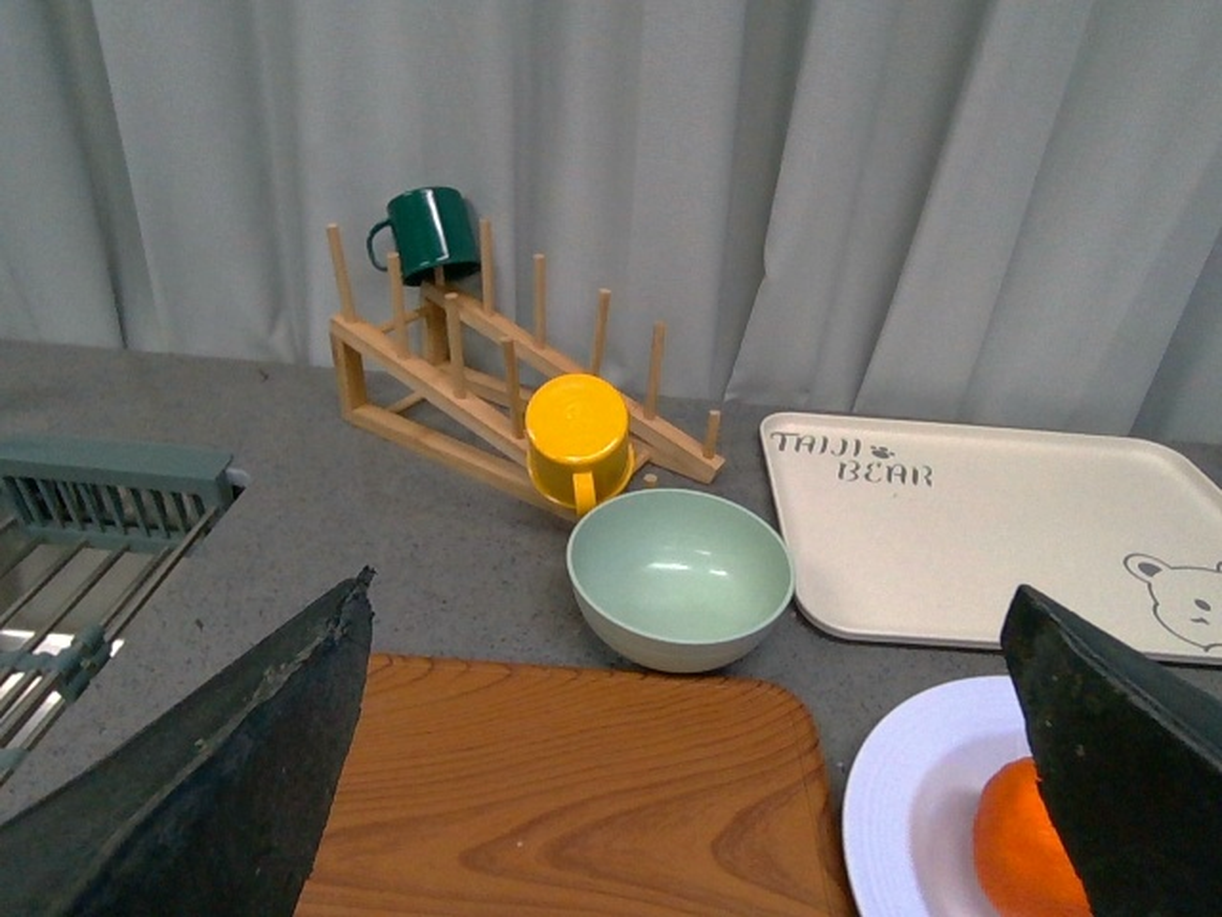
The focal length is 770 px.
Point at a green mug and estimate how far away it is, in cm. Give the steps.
Location: (430, 230)
Edge pixels: (422, 188), (422, 283)
Apparent size = 283 − 188 = 95 px
Real size ≈ 8.2 cm
Distance = focal length × real size / apparent size = 770 × 8.2 / 95 = 66.5 cm
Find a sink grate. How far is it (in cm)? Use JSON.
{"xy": [96, 516], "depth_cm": 63.9}
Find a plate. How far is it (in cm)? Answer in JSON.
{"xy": [917, 803], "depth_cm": 37.3}
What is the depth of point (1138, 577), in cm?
56.2
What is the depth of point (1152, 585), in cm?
55.7
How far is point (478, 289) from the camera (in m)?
0.704
